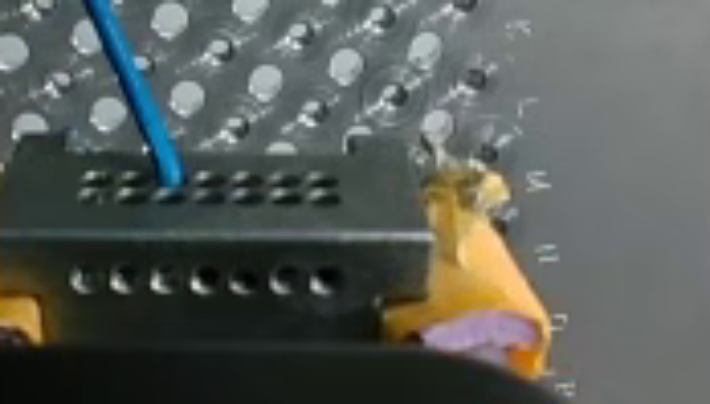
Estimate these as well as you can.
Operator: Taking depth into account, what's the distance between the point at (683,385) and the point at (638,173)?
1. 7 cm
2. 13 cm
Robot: 1
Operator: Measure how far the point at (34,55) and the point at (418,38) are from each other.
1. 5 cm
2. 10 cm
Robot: 2
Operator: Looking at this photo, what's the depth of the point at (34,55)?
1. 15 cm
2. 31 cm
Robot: 2
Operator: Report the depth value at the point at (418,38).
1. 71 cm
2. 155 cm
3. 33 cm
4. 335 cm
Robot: 3
